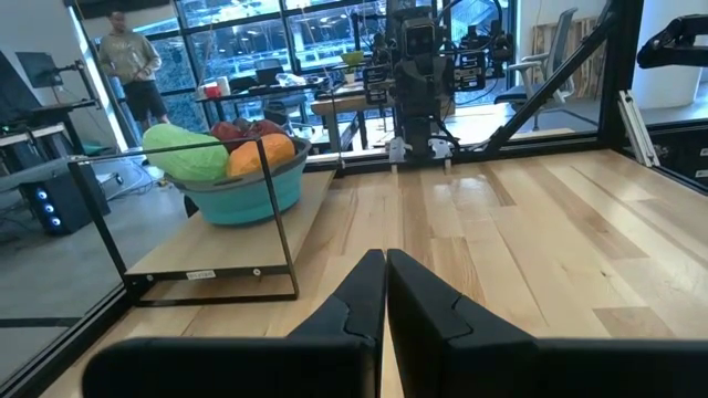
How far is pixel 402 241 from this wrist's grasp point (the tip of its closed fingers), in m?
0.37

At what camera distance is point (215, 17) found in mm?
4092

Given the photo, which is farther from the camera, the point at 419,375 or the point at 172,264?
the point at 172,264

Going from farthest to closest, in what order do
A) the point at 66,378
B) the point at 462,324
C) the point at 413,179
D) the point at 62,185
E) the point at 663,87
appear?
the point at 663,87 > the point at 62,185 > the point at 413,179 > the point at 66,378 > the point at 462,324

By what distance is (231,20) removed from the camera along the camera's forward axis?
409.5cm

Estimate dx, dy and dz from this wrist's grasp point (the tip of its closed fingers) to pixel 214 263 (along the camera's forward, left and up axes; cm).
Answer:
(28.6, 16.8, -4.9)

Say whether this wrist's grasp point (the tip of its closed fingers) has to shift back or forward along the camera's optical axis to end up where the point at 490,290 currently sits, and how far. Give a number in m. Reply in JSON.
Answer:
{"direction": "forward", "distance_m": 0.250}

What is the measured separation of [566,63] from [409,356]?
724 millimetres

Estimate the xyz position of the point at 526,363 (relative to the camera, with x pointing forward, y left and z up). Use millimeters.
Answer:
(36, -17, -16)

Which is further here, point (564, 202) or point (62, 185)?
point (62, 185)

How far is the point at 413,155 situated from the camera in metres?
0.73

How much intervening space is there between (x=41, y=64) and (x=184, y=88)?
4.305 ft

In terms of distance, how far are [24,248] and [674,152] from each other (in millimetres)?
3831

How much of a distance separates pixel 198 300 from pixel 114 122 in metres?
4.45

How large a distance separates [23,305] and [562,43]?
4165 mm

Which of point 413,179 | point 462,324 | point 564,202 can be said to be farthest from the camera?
point 413,179

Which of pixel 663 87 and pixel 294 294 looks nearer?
pixel 294 294

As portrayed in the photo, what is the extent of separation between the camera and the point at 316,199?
54.1 centimetres

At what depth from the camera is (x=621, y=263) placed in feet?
1.21

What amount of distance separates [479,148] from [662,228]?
1.169 ft

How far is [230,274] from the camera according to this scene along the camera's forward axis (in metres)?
0.39

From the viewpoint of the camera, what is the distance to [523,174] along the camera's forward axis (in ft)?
2.08

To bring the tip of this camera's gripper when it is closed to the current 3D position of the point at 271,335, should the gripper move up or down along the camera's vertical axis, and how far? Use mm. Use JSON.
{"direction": "down", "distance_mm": 109}

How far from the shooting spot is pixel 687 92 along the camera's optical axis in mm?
3290

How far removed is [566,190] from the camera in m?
0.55

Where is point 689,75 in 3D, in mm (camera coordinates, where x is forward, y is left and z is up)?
(3245, -3045, 1160)

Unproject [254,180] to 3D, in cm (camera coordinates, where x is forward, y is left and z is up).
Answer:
(41.0, 11.6, 2.5)
